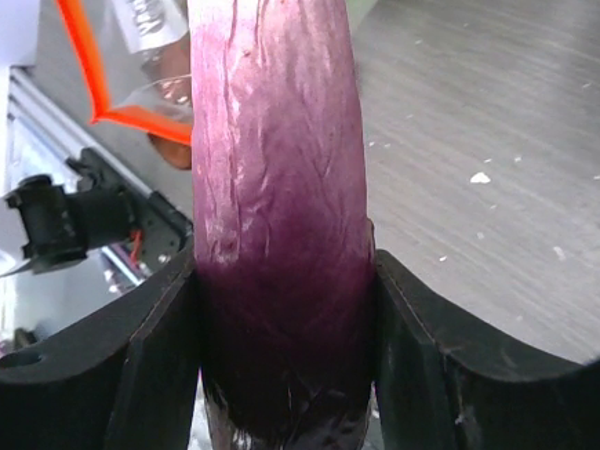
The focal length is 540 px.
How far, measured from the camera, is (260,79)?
103mm

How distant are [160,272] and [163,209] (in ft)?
1.518

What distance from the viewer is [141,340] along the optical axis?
0.083 metres

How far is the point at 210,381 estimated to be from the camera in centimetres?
12.5

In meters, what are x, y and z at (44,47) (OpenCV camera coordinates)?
(-0.328, -0.228, 0.676)

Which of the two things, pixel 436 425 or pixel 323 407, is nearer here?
pixel 436 425

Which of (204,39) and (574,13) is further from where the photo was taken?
(574,13)

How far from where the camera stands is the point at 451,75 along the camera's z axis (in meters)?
0.340

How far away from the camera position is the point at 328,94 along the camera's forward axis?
0.348 ft

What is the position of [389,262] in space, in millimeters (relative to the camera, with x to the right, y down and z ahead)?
(21, 9, 126)

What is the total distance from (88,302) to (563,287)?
0.598m

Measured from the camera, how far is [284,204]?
10.8 centimetres

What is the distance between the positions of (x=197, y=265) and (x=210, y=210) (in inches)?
0.60

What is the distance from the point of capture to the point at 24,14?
2.288 ft

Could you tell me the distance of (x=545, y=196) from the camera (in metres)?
0.322

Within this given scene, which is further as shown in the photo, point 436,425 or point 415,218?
point 415,218

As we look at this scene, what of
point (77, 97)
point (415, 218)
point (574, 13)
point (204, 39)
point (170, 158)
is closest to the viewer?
point (204, 39)

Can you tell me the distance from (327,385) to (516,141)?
0.258 meters

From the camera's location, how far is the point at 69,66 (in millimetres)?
646

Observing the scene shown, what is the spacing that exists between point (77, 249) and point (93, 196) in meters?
0.065

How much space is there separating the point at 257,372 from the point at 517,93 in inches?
10.56

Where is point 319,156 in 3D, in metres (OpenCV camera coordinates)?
(0.004, -0.014, 0.107)

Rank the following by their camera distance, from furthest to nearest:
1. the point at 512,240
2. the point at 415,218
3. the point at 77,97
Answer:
the point at 77,97
the point at 415,218
the point at 512,240
